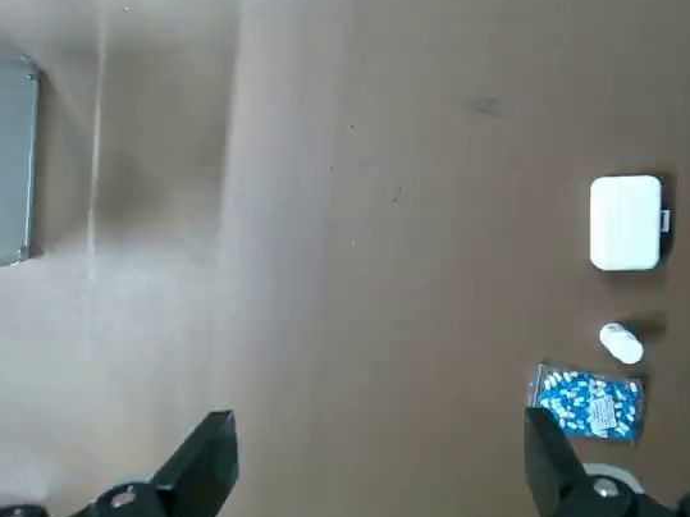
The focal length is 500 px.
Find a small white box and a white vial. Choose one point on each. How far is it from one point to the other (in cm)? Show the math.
Small white box: at (624, 202), depth ≈ 56.2 cm
White vial: at (621, 343), depth ≈ 57.3 cm
Gap across the image ≈ 16.3 cm
Depth gap = 57.3 - 56.2 = 1.1 cm
Distance = √(gap across the image² + depth gap²) = √(16.3² + 1.1²) = 16.3 cm
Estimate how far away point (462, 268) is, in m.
0.611
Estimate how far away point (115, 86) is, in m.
0.594
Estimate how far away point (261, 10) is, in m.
0.576
